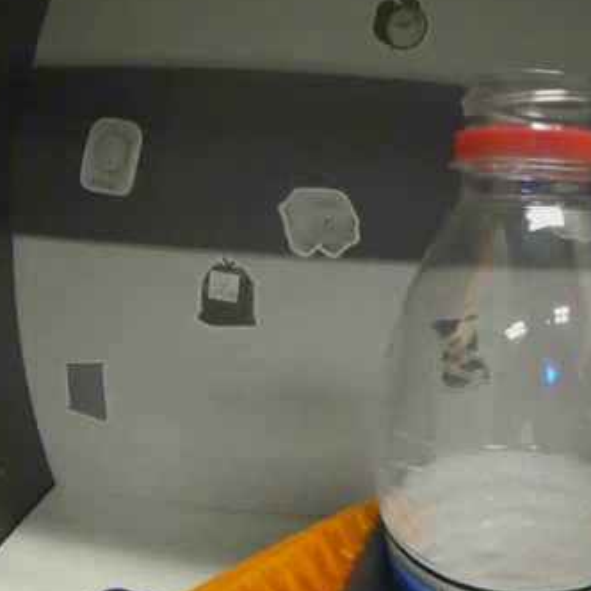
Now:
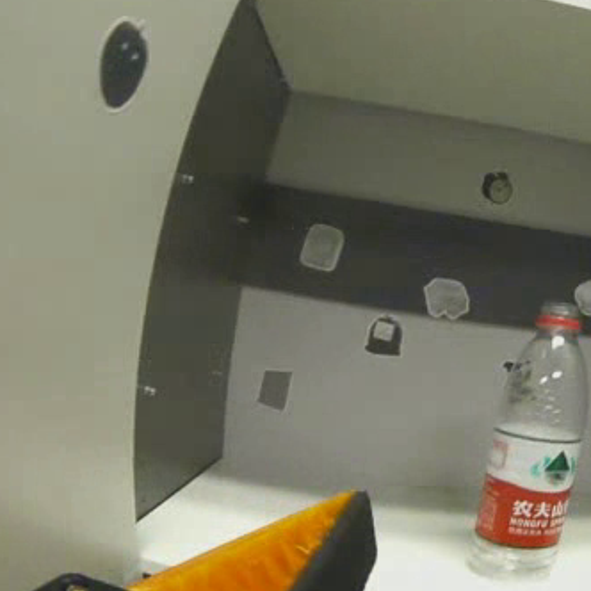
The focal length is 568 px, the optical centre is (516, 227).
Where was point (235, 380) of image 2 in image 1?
[33, 379]
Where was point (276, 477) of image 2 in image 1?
[126, 513]
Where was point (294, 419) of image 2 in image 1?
[123, 433]
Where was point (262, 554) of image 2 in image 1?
on the gripper
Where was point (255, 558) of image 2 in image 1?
on the gripper
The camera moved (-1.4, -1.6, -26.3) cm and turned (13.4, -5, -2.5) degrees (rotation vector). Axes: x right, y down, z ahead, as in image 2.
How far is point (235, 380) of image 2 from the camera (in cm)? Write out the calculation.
In image 1: (33, 379)
Lens distortion: too large to triangulate
Depth by eye ≈ 52.4 cm
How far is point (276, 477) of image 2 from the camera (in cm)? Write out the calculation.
In image 1: (126, 513)
Lens distortion: too large to triangulate
Depth by eye ≈ 51.5 cm
